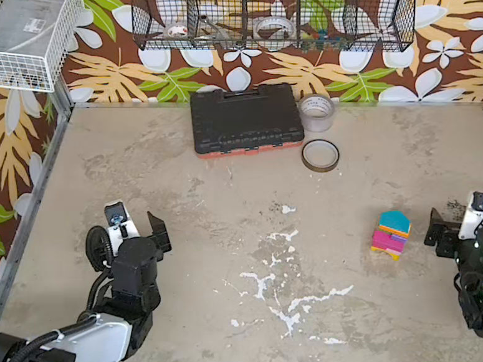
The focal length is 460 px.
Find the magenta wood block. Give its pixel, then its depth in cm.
(379, 240), 91.7 cm
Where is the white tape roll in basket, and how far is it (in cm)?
(270, 26), 100.7 cm
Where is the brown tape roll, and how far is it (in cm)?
(316, 156), 111.7 cm
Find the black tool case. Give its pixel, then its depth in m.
(225, 123), 1.134 m
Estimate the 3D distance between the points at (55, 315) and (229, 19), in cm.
70.1
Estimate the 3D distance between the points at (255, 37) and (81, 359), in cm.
68.0
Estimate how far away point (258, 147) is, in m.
1.11
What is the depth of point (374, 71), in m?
1.19
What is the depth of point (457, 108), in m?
1.25
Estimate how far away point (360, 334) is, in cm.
85.8
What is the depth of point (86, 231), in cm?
99.1
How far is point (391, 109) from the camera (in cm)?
121.8
